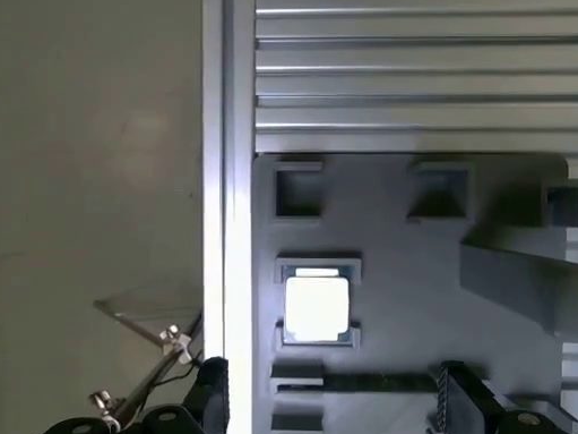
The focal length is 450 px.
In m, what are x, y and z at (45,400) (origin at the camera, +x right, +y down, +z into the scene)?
(-0.611, 0.460, 1.080)

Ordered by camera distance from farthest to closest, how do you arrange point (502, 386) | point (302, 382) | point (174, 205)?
point (174, 205) > point (502, 386) > point (302, 382)

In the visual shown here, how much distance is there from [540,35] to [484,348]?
0.214m

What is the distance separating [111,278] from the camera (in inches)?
42.27

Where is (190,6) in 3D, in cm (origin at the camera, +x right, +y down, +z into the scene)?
(-23.5, -50.1, 107.3)

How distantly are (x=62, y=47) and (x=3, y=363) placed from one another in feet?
2.612

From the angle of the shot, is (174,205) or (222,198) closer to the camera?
(222,198)

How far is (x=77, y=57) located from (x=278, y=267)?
3.368 feet

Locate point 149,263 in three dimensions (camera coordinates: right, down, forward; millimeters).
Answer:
(-338, 113, 1071)

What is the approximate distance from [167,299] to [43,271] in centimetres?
32.0

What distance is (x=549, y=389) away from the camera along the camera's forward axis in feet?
0.986

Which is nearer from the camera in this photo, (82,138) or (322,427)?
(322,427)

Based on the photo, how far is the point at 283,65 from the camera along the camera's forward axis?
0.307 metres

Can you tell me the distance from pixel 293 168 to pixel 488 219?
13.9 cm

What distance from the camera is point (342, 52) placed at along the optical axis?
0.306 metres

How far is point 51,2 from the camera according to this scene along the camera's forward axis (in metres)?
1.084

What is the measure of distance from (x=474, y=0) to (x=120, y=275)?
0.980 metres

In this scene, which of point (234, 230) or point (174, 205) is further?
point (174, 205)

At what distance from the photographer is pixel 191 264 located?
1.067m

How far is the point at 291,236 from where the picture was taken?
0.988 ft

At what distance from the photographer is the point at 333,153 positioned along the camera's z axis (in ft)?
0.994

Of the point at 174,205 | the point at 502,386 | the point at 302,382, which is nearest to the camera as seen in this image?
the point at 302,382

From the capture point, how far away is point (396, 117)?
306 mm
